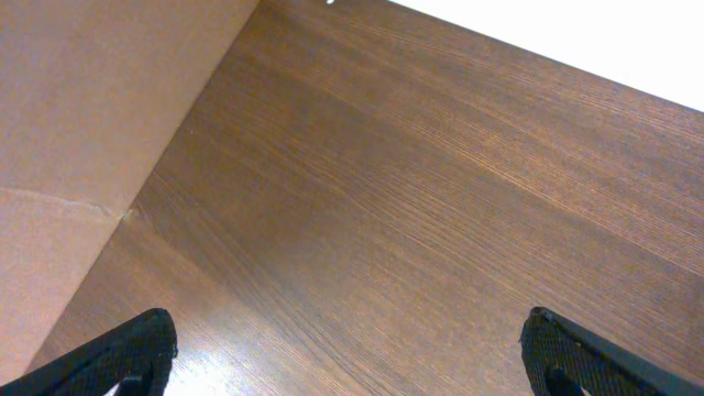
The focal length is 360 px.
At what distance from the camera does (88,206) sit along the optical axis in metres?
0.463

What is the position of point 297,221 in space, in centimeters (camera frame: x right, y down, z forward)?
(-6.8, 2.7, 43.8)

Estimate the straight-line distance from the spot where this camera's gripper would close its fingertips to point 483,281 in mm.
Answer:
311

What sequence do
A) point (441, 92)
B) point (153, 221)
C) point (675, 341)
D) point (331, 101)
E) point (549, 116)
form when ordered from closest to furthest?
point (675, 341) → point (549, 116) → point (441, 92) → point (331, 101) → point (153, 221)

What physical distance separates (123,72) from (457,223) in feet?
1.393

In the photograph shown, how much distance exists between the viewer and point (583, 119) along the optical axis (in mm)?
378

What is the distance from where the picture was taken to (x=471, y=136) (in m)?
0.405

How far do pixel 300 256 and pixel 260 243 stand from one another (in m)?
0.058

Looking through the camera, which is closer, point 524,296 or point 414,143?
point 524,296

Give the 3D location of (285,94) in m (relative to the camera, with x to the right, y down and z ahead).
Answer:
(-0.091, -0.142, 0.483)

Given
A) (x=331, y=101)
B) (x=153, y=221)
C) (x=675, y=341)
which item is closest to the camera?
(x=675, y=341)

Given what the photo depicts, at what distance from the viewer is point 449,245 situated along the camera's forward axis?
0.386 m

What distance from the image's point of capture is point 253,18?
525 mm

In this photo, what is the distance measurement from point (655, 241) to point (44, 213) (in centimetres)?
66.3

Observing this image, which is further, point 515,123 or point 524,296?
point 515,123

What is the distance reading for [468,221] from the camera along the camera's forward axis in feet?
1.269

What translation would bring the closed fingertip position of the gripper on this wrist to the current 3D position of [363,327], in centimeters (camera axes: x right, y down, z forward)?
(1.2, 10.7, 29.6)

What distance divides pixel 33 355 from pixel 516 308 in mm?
647

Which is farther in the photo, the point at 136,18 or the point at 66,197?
the point at 66,197

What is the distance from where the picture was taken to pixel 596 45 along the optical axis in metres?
0.369

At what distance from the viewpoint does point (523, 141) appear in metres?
0.390

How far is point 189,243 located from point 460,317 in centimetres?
35.0

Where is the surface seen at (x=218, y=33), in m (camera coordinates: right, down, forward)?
(-0.190, -0.233, 0.499)

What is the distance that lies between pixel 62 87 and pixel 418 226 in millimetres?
409

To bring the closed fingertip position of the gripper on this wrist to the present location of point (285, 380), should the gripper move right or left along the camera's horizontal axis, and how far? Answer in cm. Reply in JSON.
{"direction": "left", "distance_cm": 7.6}

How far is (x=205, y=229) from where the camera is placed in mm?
471

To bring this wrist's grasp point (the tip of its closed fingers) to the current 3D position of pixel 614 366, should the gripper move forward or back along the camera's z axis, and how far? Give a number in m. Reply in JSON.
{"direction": "back", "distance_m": 0.032}
